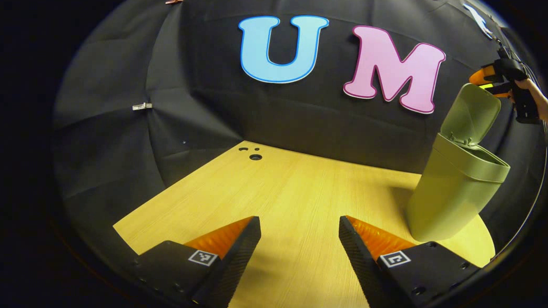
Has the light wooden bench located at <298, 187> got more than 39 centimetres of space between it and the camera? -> yep
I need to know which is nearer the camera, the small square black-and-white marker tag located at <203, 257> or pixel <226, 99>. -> Depth-wise, of the small square black-and-white marker tag located at <203, 257> and pixel <226, 99>, the nearer is the small square black-and-white marker tag located at <203, 257>.
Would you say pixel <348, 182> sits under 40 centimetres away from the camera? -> nope
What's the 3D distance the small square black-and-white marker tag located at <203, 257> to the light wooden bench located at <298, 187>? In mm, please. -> The actual distance between the small square black-and-white marker tag located at <203, 257> and the light wooden bench located at <298, 187> is close to 464 millimetres.
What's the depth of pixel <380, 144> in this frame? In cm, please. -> Relative to the camera, pixel <380, 144> sits at a depth of 56.3 centimetres.
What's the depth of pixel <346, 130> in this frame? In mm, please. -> In this image, the depth of pixel <346, 130> is roughly 584 millimetres.
